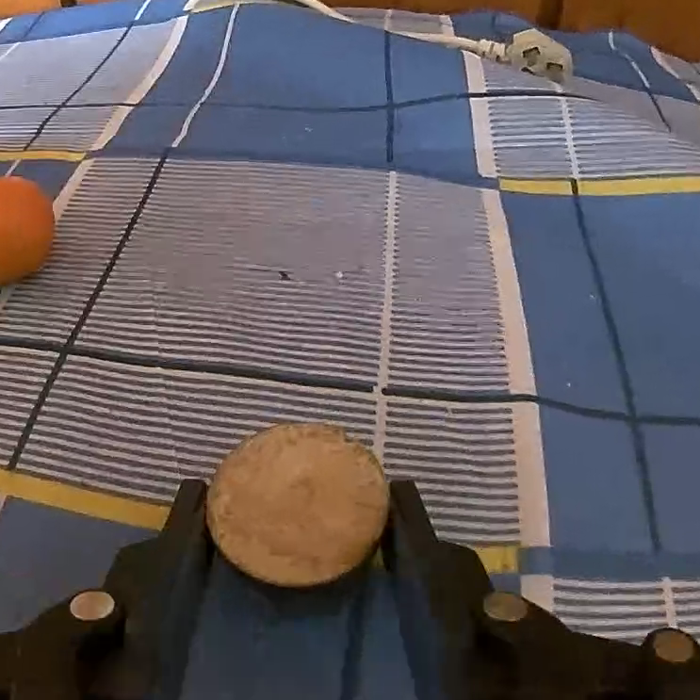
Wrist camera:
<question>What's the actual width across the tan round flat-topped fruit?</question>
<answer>34 millimetres</answer>
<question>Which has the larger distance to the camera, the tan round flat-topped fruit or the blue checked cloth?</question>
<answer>the blue checked cloth</answer>
